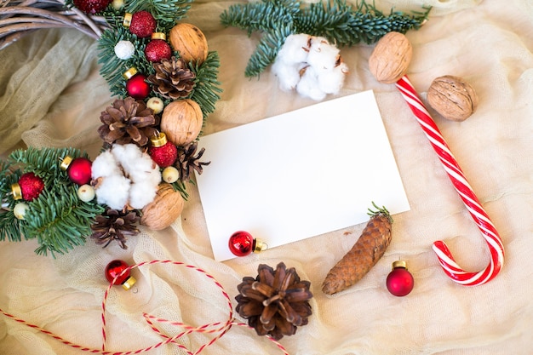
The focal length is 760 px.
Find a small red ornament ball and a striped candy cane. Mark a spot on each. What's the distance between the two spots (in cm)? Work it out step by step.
Small red ornament ball: pixel (399, 280), depth: about 56.6 cm
Striped candy cane: pixel (462, 193), depth: about 58.7 cm
Offset across the image: about 8.2 cm
Depth offset = 58.7 - 56.6 = 2.1 cm
Distance = sqrt(offset across the image^2 + depth offset^2) = sqrt(8.2^2 + 2.1^2) = 8.5 cm
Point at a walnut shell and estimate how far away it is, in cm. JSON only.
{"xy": [452, 98], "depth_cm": 59.0}
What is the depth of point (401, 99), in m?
0.62
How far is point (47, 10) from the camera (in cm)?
58.1
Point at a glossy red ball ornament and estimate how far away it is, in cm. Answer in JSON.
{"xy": [244, 243], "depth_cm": 57.7}
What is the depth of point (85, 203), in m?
0.54
